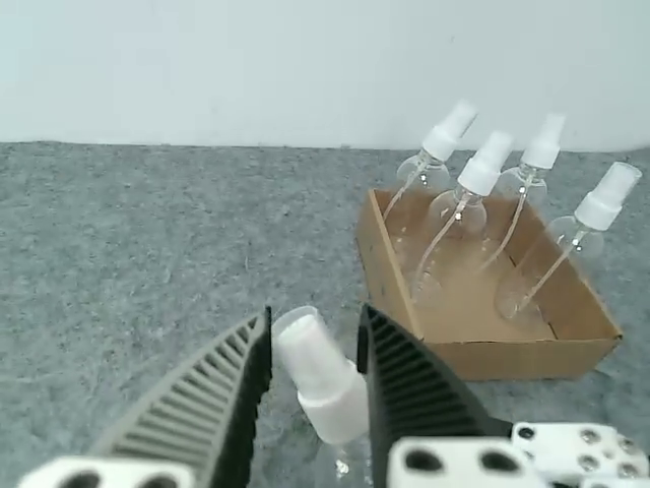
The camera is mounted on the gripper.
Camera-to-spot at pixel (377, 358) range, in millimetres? 103mm
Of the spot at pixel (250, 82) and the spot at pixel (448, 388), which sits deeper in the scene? the spot at pixel (250, 82)
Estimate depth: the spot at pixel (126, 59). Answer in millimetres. 453mm
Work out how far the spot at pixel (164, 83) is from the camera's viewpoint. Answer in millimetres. 476mm
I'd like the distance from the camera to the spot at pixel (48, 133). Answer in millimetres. 480mm
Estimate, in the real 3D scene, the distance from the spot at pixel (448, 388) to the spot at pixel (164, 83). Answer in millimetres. 474mm
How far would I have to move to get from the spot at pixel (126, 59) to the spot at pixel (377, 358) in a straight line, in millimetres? 458mm
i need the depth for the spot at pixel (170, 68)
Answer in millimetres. 466mm
